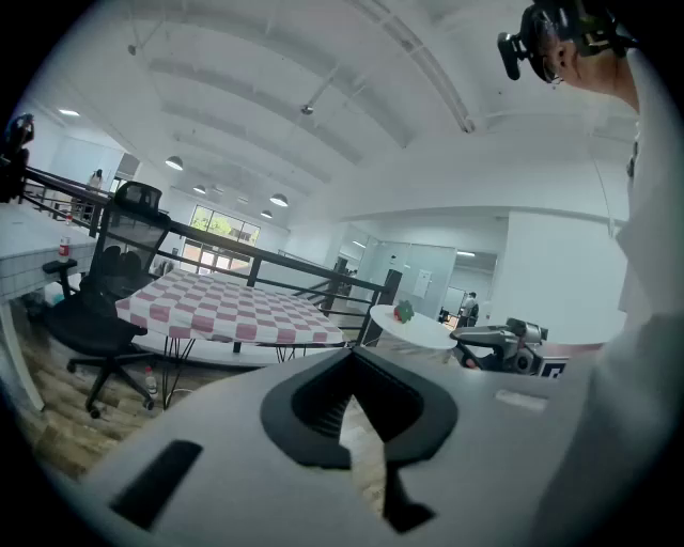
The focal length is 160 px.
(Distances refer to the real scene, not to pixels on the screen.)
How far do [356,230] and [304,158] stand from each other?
2684 millimetres

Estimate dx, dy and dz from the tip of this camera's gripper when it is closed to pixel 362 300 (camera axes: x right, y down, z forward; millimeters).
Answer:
(178, 310, 1899)

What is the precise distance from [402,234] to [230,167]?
6.43 m

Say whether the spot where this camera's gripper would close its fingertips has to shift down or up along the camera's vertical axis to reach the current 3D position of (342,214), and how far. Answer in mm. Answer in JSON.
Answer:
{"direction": "up", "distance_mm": 1398}

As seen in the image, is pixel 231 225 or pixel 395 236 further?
pixel 231 225

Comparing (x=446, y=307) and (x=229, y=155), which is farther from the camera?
(x=446, y=307)

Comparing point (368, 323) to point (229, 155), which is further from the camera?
point (229, 155)

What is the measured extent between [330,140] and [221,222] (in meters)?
5.34

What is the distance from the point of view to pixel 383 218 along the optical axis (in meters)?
2.96

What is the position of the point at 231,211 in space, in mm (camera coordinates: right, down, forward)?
(-4731, -2478, 5527)

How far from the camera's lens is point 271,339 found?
666 millimetres

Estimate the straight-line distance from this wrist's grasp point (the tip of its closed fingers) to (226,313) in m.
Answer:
0.78

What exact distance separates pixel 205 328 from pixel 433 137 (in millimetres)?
3582

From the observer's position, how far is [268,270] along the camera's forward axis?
102.30 inches

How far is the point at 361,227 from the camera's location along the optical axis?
4.92m

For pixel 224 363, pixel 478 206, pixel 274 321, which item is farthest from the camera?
pixel 478 206

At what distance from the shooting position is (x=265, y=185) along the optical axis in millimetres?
5421

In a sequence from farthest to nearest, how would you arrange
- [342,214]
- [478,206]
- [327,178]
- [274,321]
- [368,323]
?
[327,178], [342,214], [368,323], [478,206], [274,321]

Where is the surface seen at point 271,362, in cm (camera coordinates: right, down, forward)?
(-70.4, 84.3, 130.7)

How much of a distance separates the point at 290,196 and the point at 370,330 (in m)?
6.07

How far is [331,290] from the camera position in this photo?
3.41 m

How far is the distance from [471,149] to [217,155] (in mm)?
6430

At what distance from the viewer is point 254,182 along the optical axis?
5.26m

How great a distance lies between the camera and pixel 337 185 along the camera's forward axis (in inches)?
169.04

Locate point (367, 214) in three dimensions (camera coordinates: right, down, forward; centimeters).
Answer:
(36.2, -110.0, 297.3)

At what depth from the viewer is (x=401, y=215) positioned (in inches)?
98.93

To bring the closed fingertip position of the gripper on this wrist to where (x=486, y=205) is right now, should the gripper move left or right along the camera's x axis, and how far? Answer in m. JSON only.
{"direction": "right", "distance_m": 1.506}
